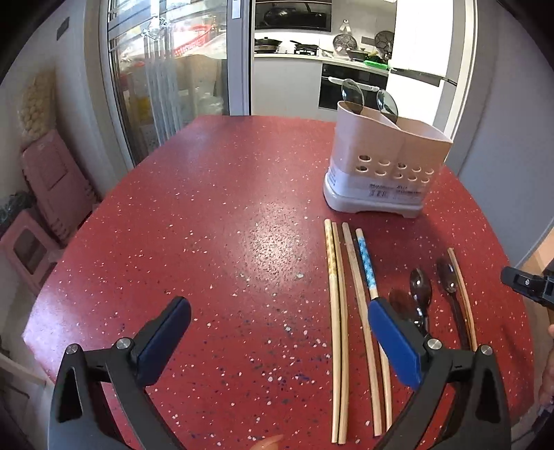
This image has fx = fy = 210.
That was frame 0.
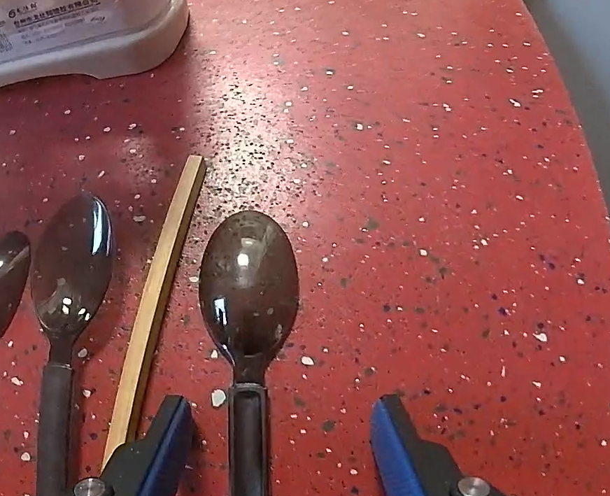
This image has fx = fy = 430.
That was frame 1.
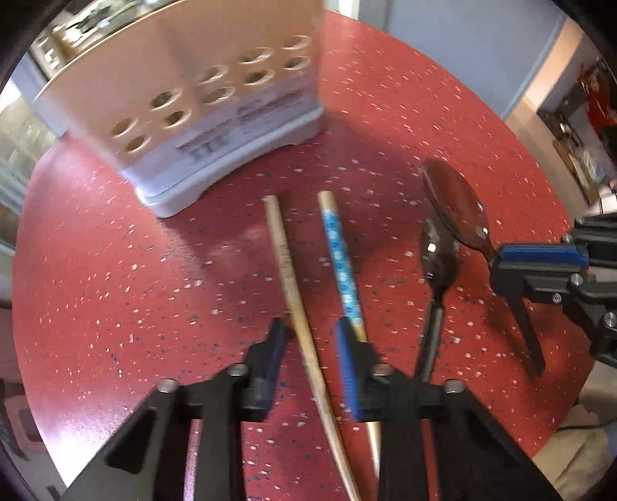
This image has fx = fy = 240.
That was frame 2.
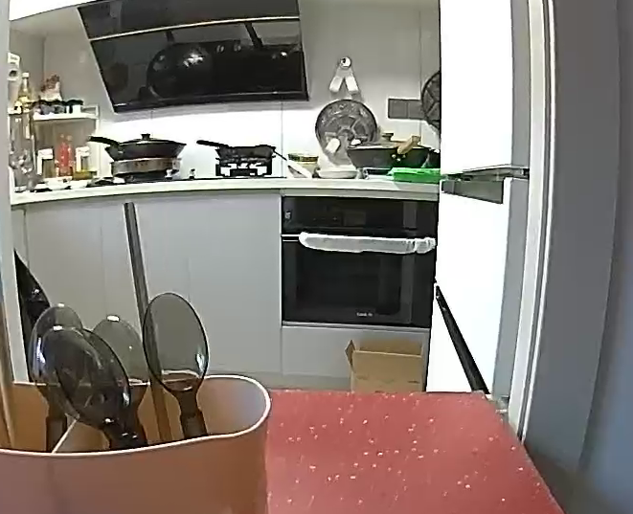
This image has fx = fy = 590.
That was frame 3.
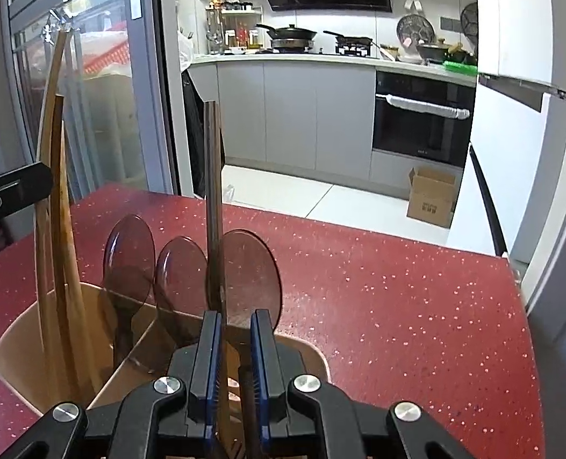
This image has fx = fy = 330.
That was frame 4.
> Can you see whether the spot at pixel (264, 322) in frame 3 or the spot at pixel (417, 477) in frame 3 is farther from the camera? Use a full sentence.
Looking at the spot at pixel (264, 322) in frame 3 and the spot at pixel (417, 477) in frame 3, the one further back is the spot at pixel (264, 322) in frame 3.
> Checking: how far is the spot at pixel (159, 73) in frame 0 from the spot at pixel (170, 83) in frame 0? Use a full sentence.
The distance of the spot at pixel (159, 73) in frame 0 from the spot at pixel (170, 83) in frame 0 is about 7.1 centimetres.
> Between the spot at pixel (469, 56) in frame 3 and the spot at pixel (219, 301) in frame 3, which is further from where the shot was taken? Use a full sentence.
Looking at the spot at pixel (219, 301) in frame 3 and the spot at pixel (469, 56) in frame 3, the one further back is the spot at pixel (219, 301) in frame 3.
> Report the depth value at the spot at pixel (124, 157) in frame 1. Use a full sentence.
The camera's distance to the spot at pixel (124, 157) in frame 1 comes out to 16.7 centimetres.
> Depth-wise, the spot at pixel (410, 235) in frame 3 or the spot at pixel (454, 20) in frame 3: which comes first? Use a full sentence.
Comparing the spot at pixel (410, 235) in frame 3 with the spot at pixel (454, 20) in frame 3, the nearer to the camera is the spot at pixel (454, 20) in frame 3.
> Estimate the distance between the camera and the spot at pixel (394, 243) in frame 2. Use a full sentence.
The depth of the spot at pixel (394, 243) in frame 2 is 15.8 centimetres.
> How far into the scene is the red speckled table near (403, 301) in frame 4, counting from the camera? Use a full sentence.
Along the camera's viewing axis, the red speckled table near (403, 301) in frame 4 is 35.2 centimetres out.
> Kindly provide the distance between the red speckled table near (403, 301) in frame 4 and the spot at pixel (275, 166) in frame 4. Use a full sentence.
From the red speckled table near (403, 301) in frame 4 to the spot at pixel (275, 166) in frame 4 it is 190.0 centimetres.
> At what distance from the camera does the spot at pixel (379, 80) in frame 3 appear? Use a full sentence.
The spot at pixel (379, 80) in frame 3 has a depth from the camera of 250.2 centimetres.
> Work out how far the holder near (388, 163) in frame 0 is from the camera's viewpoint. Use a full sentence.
Relative to the camera, the holder near (388, 163) in frame 0 sits at a depth of 21.9 centimetres.
